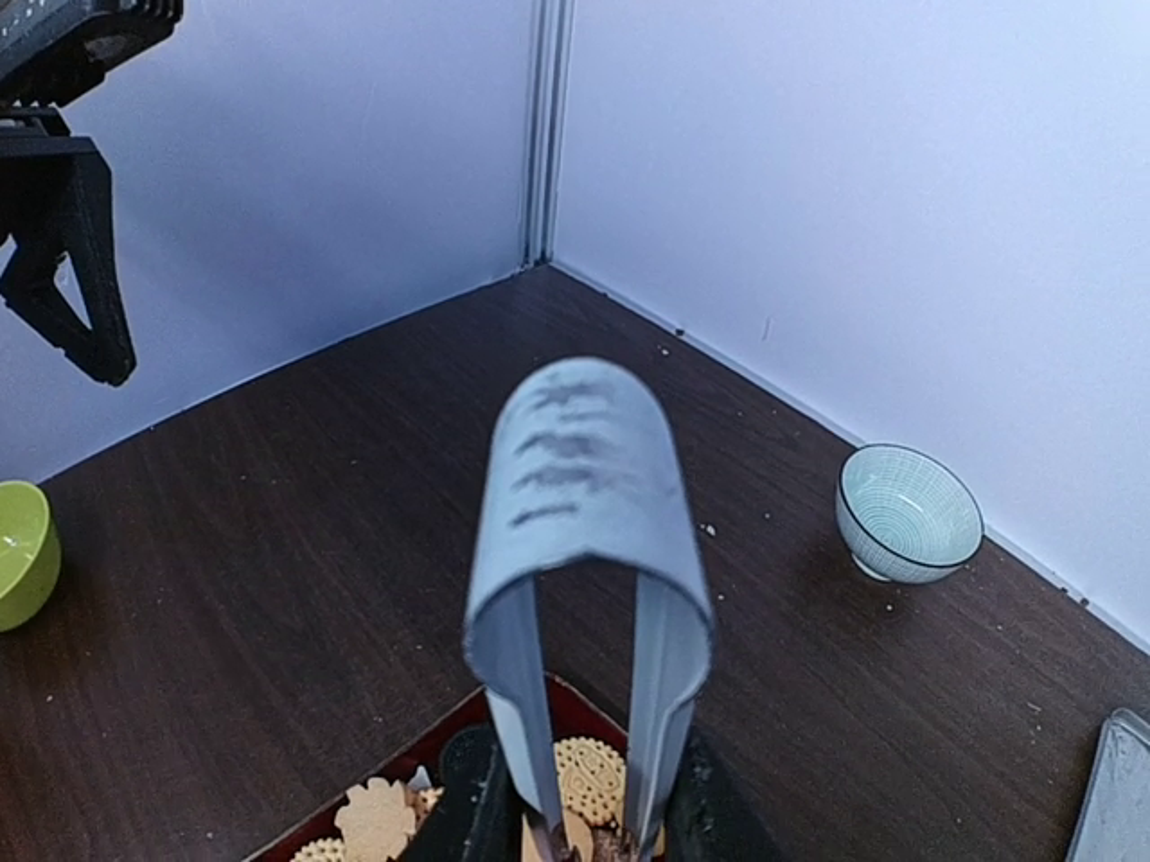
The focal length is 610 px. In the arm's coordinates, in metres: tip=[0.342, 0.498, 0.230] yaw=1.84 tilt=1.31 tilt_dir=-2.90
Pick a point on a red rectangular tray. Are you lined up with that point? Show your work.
Red rectangular tray: pixel (577, 717)
Where the gripper would land if it went straight down: (594, 753)
Gap right in the picture: about 0.012 m (as if seen from straight overhead; perspective puts the point's pixel left of the landing spot)
Gap up in the picture: about 0.095 m
Picture right, in the arm's axes = (cos(yaw), sin(yaw)) = (cos(1.84), sin(1.84)) = (-0.266, 0.964)
Picture up, in the arm's axes = (-sin(yaw), cos(yaw)) = (-0.964, -0.266)
Move = gap right * picture right + gap up * picture up = 0.012 * (-0.266, 0.964) + 0.095 * (-0.964, -0.266) = (-0.095, -0.014) m
New position = tip + move = (0.342, 0.498) + (-0.095, -0.014) = (0.247, 0.484) m
Length of the move = sqrt((-0.095)^2 + (-0.014)^2) = 0.096 m
Lined up (within 0.02 m)? 0.096 >= 0.02, so no
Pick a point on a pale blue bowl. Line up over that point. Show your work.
Pale blue bowl: pixel (908, 516)
Where the gripper would land if it went straight down: (594, 753)
Gap right in the picture: about 0.249 m
Gap up in the picture: about 0.233 m
Picture right, in the arm's axes = (cos(yaw), sin(yaw)) = (cos(1.84), sin(1.84)) = (-0.266, 0.964)
Picture up, in the arm's axes = (-sin(yaw), cos(yaw)) = (-0.964, -0.266)
Move = gap right * picture right + gap up * picture up = 0.249 * (-0.266, 0.964) + 0.233 * (-0.964, -0.266) = (-0.291, 0.178) m
New position = tip + move = (0.342, 0.498) + (-0.291, 0.178) = (0.051, 0.676) m
Length of the move = sqrt((-0.291)^2 + 0.178^2) = 0.341 m
Lined up before the move (within 0.02 m)? 0.341 >= 0.02, so no
